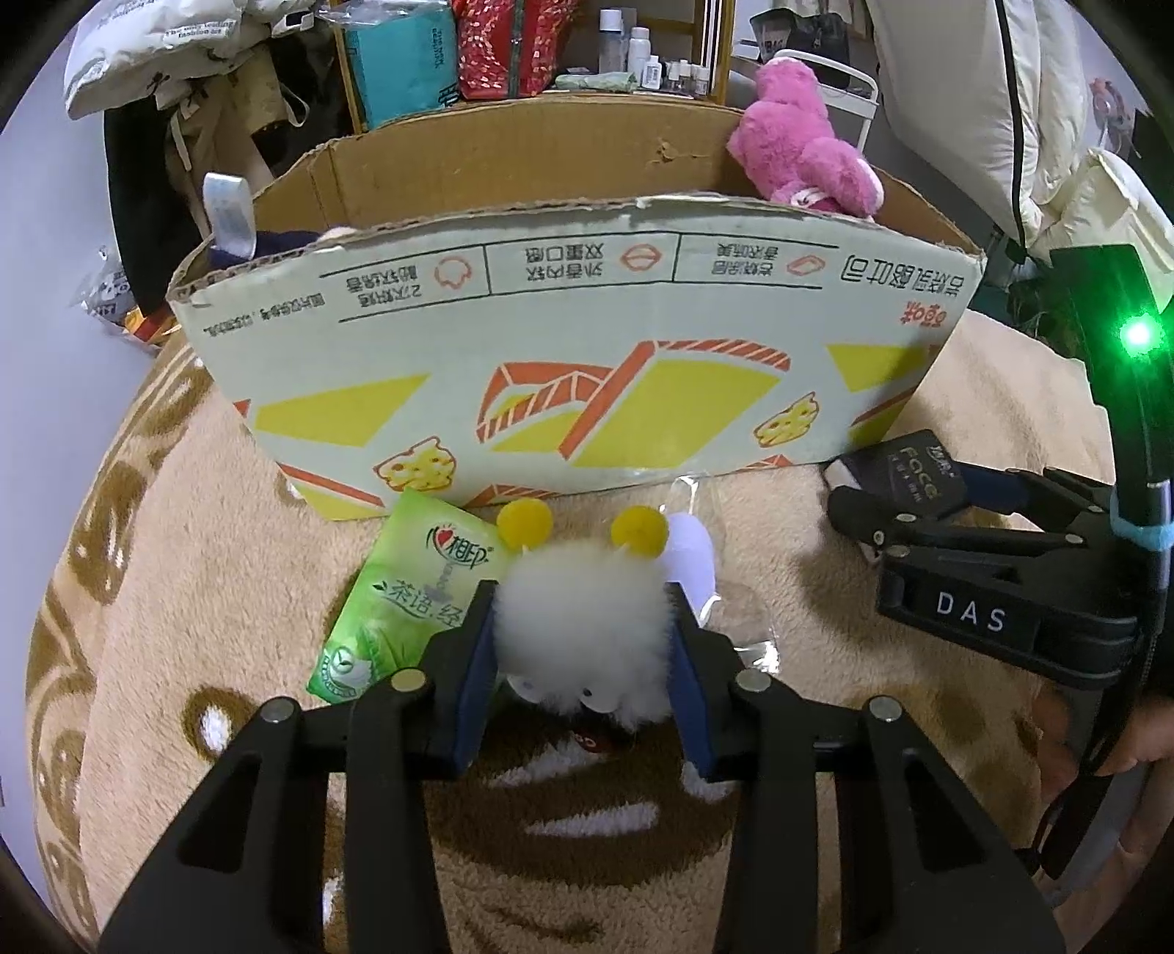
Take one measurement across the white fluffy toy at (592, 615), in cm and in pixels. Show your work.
Actual size ≈ 4.1 cm
Edges: (495, 614), (671, 617)
Apparent size = √((671 - 495)² + (617 - 614)²) = 176 px
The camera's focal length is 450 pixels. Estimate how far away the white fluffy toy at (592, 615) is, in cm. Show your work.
Depth = focal length · actual size / apparent size = 450 · 4.1 / 176 = 10.5 cm
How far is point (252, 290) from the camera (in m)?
0.073
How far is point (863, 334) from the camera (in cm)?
11.2
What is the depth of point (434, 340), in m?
0.098
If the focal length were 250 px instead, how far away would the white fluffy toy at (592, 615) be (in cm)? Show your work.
Depth = focal length · actual size / apparent size = 250 · 4.1 / 176 = 5.8 cm
